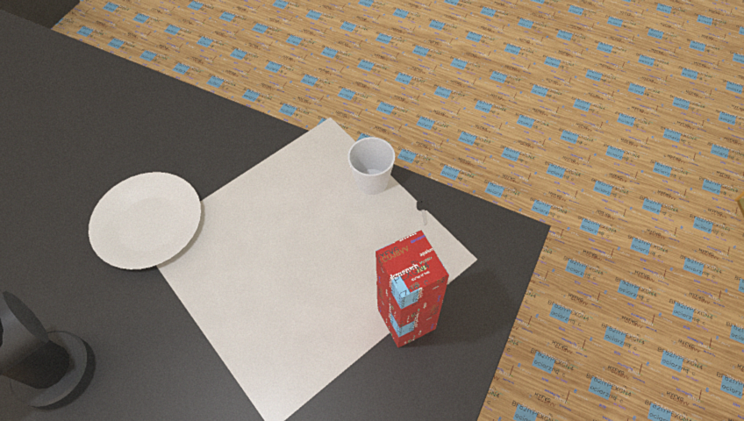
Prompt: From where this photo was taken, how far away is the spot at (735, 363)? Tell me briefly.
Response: The spot at (735, 363) has a depth from the camera of 148.3 cm.

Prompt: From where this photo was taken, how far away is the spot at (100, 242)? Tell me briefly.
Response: The spot at (100, 242) has a depth from the camera of 94.8 cm.

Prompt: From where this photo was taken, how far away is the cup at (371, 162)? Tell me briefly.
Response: The cup at (371, 162) has a depth from the camera of 101.5 cm.

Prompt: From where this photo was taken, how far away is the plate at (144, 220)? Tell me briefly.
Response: The plate at (144, 220) has a depth from the camera of 98.3 cm.

